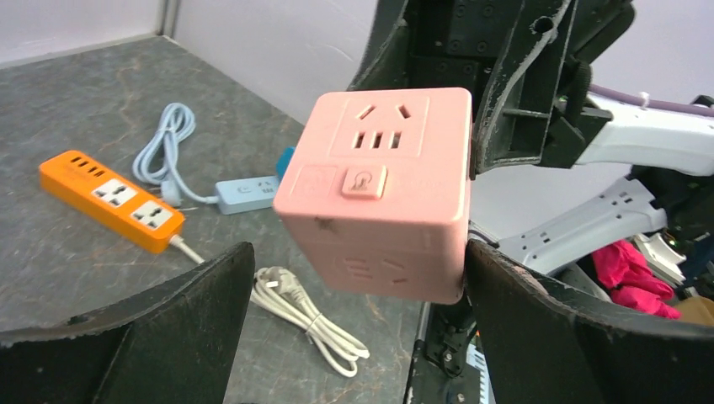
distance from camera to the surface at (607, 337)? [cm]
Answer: Close to 6 cm.
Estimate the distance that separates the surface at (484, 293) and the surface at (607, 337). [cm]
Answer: It comes to 6 cm.
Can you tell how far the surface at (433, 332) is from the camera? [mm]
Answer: I'd estimate 555 mm.
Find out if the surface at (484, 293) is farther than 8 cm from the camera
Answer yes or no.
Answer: yes
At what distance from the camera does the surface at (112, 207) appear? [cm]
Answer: The camera is 41 cm from the surface at (112, 207).
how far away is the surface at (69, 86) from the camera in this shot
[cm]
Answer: Roughly 54 cm.
